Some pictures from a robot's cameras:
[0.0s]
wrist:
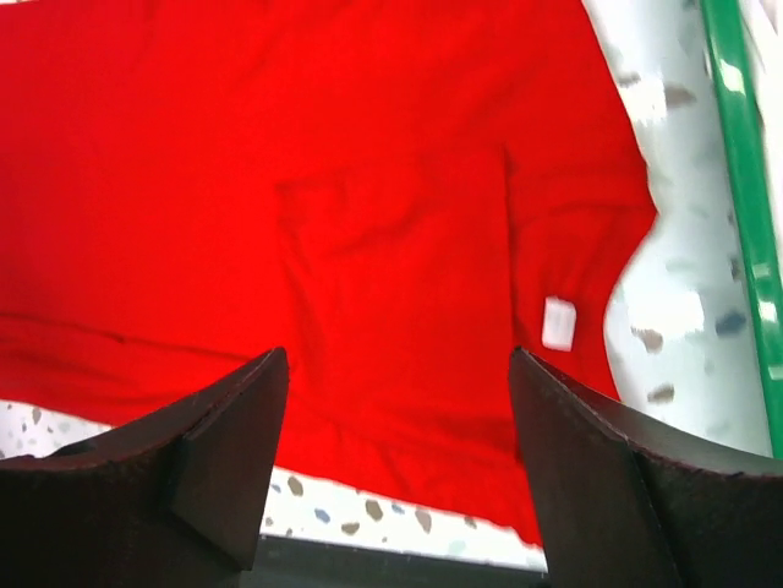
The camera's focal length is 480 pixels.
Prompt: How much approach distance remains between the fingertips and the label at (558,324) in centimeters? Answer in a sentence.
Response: Counting only the direction the gripper points, the label at (558,324) is ahead of the jaw tips by 9.1 cm.

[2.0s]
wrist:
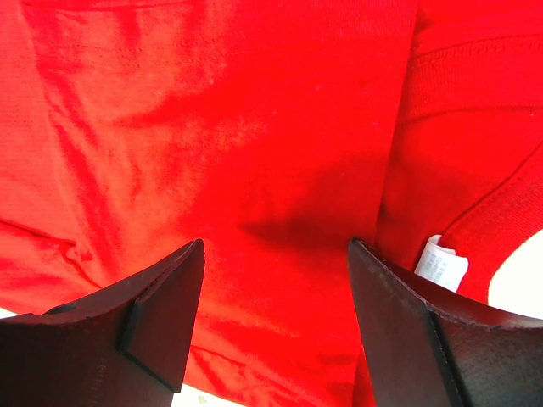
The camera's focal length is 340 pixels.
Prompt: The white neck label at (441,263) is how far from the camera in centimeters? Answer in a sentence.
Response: The camera is separated from the white neck label at (441,263) by 13.5 cm.

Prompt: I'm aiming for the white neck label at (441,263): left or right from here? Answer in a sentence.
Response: Relative to my fingers, the white neck label at (441,263) is on my right.

